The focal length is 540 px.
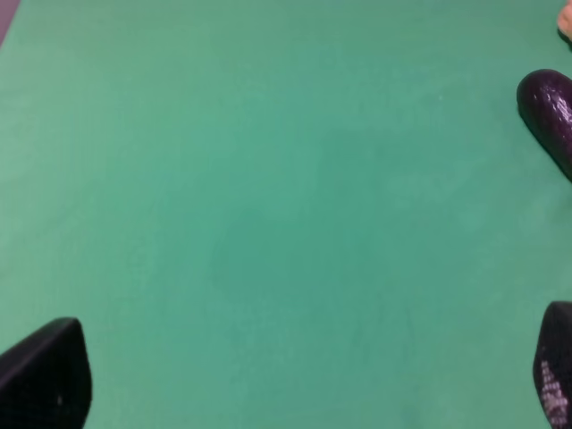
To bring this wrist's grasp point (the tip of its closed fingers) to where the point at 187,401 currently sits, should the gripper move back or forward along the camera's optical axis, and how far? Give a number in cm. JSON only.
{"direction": "forward", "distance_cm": 20.1}

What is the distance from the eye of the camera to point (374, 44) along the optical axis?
0.494 m

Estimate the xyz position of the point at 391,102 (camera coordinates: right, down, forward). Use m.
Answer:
(0.085, -0.097, 0.458)

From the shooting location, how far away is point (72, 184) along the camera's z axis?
1.313 ft

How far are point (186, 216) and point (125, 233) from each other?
0.142ft

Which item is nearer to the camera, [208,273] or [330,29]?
[208,273]

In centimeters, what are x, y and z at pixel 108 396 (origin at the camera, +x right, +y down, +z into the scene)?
(-3.4, 3.3, 10.3)

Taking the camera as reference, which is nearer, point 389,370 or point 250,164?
point 389,370

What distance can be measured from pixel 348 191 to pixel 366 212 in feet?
0.072

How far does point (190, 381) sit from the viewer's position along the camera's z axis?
1.087 feet

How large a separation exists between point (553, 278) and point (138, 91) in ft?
1.140

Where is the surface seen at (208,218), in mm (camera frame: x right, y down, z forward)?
(-59, 0, 391)

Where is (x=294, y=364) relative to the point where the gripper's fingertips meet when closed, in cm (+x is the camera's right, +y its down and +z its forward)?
(-0.1, 6.1, 21.5)

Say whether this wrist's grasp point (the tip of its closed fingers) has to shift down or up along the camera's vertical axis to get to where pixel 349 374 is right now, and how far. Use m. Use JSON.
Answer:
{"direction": "down", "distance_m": 0.067}

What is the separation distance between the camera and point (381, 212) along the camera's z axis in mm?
400

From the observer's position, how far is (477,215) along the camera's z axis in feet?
1.321

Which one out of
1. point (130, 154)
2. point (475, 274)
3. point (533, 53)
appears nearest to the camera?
point (475, 274)

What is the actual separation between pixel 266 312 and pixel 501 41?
13.39 inches

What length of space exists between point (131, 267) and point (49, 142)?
0.426 feet

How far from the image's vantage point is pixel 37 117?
431 millimetres

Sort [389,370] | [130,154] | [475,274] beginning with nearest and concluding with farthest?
[389,370]
[475,274]
[130,154]

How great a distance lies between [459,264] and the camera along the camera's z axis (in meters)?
0.381

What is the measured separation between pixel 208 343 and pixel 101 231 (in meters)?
0.113

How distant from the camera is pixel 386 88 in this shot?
1.530 feet

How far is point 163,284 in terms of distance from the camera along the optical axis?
1.190 ft

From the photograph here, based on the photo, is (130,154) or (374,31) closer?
(130,154)

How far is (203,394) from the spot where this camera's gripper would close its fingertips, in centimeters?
22.4
